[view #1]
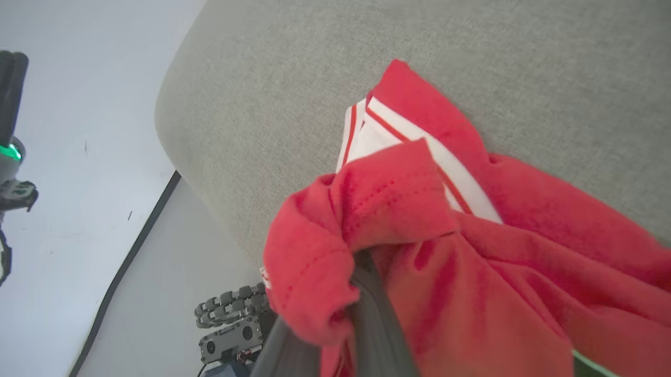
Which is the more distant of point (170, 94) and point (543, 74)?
point (170, 94)
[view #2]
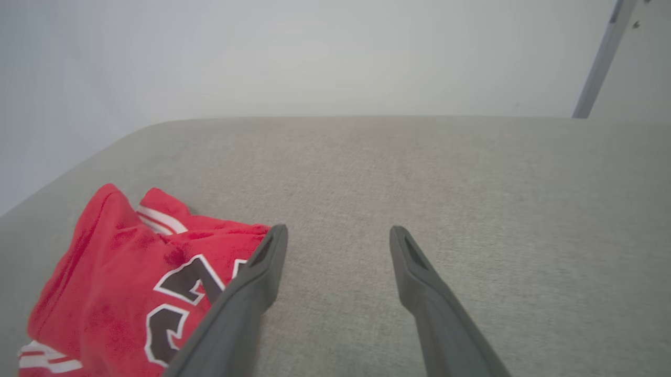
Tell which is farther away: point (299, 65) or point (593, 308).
point (299, 65)
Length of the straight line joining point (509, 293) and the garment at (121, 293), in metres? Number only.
0.257
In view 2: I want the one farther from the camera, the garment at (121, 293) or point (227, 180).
point (227, 180)
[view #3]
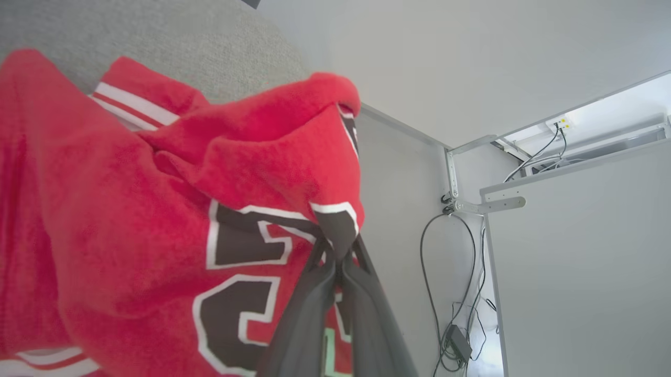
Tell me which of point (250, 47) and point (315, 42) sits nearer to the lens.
point (250, 47)
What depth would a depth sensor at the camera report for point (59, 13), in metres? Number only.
0.174
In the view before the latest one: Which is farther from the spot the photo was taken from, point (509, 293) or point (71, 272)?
point (71, 272)
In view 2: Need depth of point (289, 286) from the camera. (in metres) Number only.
0.204
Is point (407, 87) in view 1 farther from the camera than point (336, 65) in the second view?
No
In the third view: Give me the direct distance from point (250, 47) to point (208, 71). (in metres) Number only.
0.071
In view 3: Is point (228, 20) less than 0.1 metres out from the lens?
No
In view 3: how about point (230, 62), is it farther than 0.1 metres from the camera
Yes
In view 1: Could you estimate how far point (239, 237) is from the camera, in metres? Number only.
0.250
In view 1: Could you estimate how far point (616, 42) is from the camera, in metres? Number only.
0.128
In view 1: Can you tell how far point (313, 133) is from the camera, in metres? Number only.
0.213
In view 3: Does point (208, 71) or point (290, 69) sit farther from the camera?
point (290, 69)
